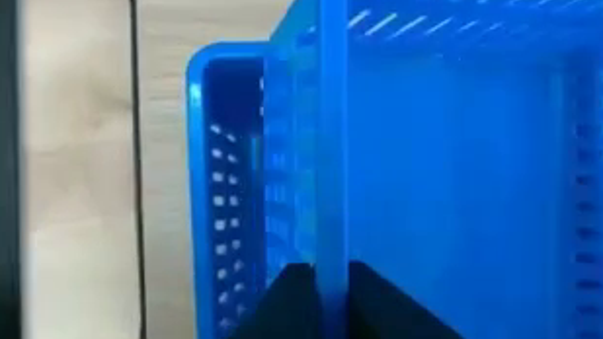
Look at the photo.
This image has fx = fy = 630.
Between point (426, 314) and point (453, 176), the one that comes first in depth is point (426, 314).
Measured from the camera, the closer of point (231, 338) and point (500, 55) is point (231, 338).
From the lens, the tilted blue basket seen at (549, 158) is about 6.8 inches away.
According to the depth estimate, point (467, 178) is 6.5 inches from the camera.
